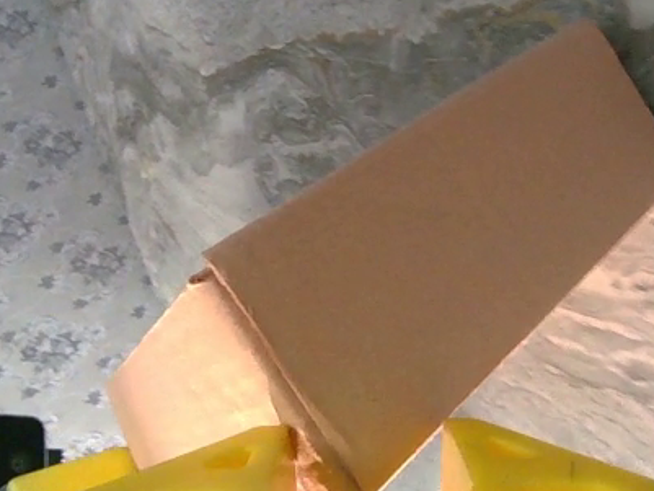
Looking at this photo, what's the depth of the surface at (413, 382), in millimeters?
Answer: 93 mm
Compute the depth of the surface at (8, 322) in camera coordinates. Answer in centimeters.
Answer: 57.6 cm
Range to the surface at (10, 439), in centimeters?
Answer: 28.5 cm
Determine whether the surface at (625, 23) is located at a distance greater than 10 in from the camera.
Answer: no
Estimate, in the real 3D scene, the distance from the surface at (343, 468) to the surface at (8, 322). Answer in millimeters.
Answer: 565 mm
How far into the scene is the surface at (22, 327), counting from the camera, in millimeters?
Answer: 580 mm
